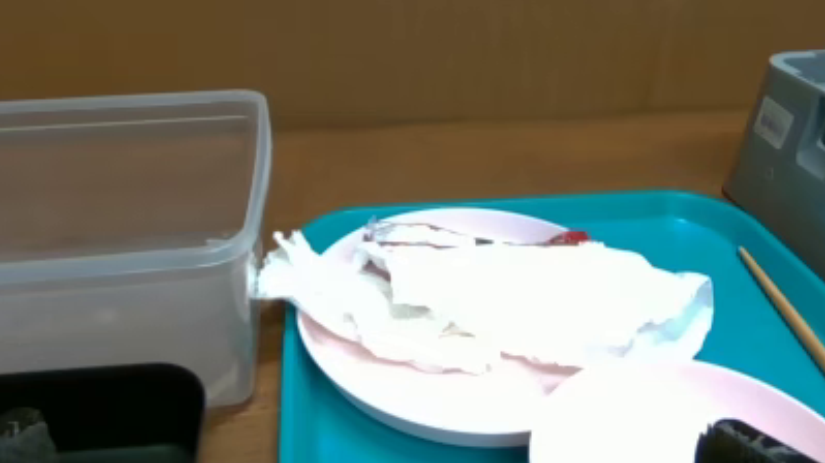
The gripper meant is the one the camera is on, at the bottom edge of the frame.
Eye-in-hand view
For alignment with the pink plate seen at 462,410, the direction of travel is right.
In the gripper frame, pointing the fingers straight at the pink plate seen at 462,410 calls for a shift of 3.9 centimetres right and 14.5 centimetres down.
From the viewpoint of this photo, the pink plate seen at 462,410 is 30.6 centimetres away.
